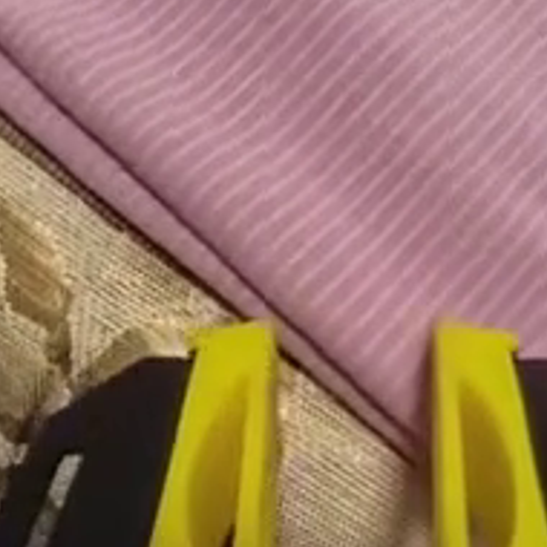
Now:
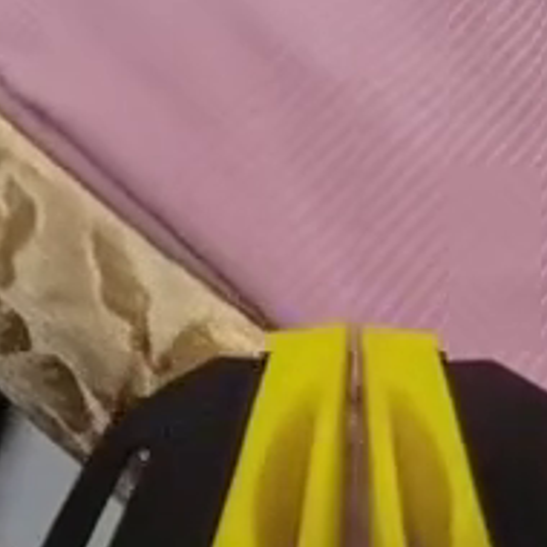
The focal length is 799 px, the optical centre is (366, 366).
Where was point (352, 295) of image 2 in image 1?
[352, 279]
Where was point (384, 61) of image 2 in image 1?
[392, 4]
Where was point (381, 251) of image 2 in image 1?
[387, 229]
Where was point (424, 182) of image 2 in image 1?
[438, 150]
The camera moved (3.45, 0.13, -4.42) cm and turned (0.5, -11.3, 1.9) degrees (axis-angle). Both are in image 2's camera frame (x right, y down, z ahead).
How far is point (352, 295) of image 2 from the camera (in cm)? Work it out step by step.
In image 1: (352, 279)
Lens distortion: small
Without the rotation = (352, 279) rotated by (-0.5, 11.3, -1.9) degrees = (508, 283)
Parallax in x = 508 - 352 = 156 px
Pixels from centre = 508 - 366 = 142 px
Depth = (focal length × move right - pixels from centre × move ahead) / parallax = (799 × 3.45 - 142 × (-4.42)) / 156 = (2756.55 - (-627.64)) / 156 = 3384.19 / 156 = 21.7 cm
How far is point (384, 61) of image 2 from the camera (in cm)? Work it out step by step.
In image 1: (392, 4)
Lens distortion: too large to triangulate
Depth ≈ 22.5 cm
